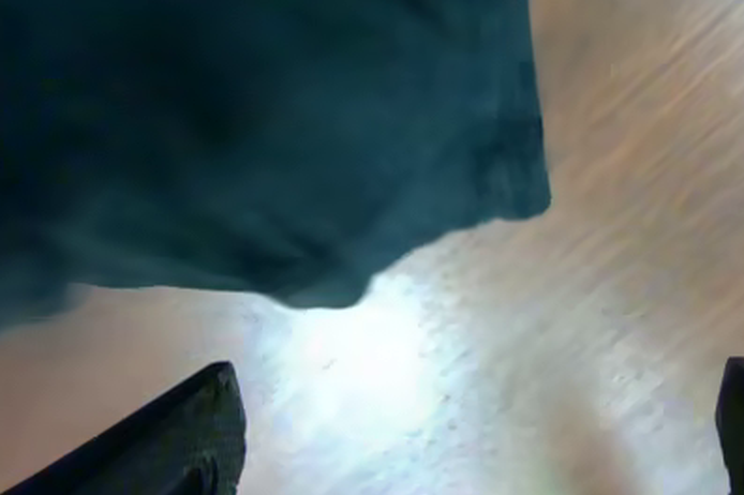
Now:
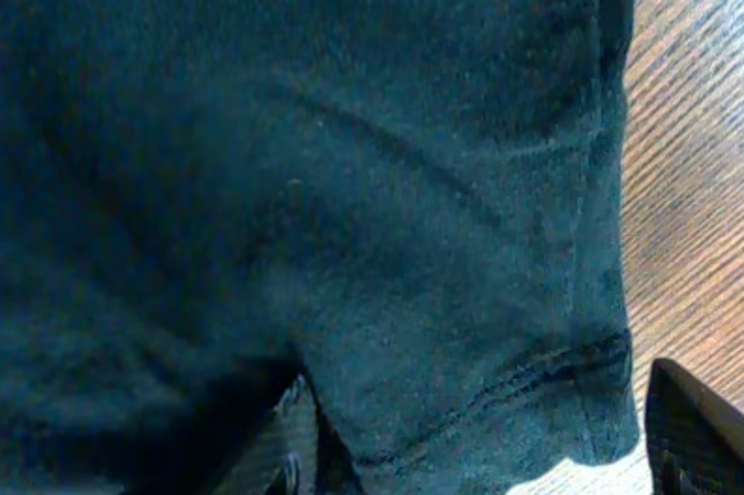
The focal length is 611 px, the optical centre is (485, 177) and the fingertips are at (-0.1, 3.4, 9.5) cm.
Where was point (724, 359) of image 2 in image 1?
[634, 163]
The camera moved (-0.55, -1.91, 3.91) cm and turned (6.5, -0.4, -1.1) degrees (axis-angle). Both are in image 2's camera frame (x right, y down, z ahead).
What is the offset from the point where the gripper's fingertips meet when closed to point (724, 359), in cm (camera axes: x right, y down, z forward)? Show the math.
Match in image 1: (634, 163)
Lens distortion: small
Corrected for the turn = (634, 163) rotated by (-6.5, 0.4, 1.1) degrees = (639, 235)
Disparity in y = 235 - 359 = -124 px
Pixels from centre = 235 - 177 = 58 px
Depth = (focal length * move down - pixels from centre * move ahead) / disparity = (611 * (-1.91) - 58 * 3.91) / (-124) = (-1167.01 - 226.78) / (-124) = -1393.79 / (-124) = 11.2 cm
Right of the camera = (x - centre x) * depth / focal length = (724 - 485) * 11.2 / 611 = 4.4 cm
Down from the camera = (y - centre y) * depth / focal length = (359 - 177) * 11.2 / 611 = 3.3 cm
Offset = (right, down, depth) - fingertips = (4.4, 3.3, 11.2) - (-0.1, 3.4, 9.5) = (4.5, -0.1, 1.7) cm
Between the fingers? no
